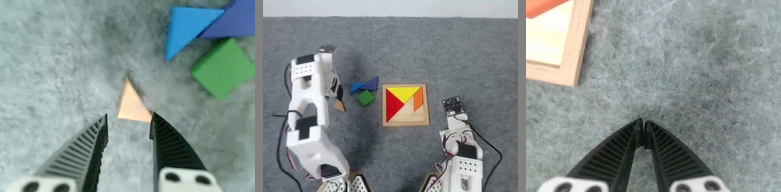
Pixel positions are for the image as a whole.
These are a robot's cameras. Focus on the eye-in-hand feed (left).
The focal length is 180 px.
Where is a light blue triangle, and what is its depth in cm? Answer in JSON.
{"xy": [185, 28], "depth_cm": 11.8}
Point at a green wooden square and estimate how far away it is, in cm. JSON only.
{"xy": [223, 68], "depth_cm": 13.1}
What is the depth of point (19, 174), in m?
0.190
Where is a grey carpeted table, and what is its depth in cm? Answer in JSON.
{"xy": [52, 60], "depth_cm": 12.8}
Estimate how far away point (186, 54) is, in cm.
13.4
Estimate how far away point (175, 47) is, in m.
0.123
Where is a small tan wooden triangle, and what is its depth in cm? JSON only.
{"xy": [131, 106], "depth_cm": 14.7}
